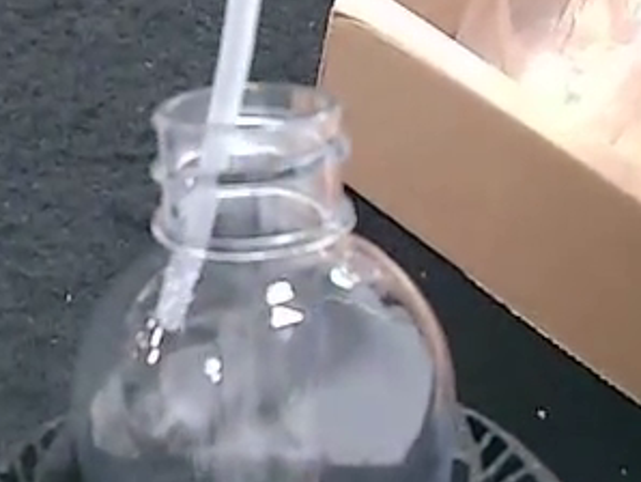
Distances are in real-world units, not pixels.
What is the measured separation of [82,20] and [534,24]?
119mm

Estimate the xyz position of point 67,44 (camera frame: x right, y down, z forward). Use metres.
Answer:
(-0.066, -0.051, 0.252)

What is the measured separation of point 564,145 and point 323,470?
0.330ft

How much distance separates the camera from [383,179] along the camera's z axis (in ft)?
0.759

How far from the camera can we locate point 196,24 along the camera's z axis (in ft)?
0.858

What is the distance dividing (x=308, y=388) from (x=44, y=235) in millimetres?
121

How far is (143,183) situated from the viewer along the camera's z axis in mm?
231

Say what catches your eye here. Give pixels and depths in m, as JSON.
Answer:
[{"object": "open bottle", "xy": [261, 323], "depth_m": 0.117}]

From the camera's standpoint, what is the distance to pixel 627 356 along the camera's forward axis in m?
0.216

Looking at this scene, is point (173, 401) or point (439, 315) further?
point (439, 315)

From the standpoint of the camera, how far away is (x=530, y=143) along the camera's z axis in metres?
0.198

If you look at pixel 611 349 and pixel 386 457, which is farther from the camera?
pixel 611 349

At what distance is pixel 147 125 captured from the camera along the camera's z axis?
240 millimetres

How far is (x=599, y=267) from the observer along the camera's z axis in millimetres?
207

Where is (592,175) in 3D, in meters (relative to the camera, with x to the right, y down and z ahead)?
(0.052, -0.012, 0.193)

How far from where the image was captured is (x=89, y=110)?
241 millimetres

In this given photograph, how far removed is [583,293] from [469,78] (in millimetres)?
53

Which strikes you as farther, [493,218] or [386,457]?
[493,218]
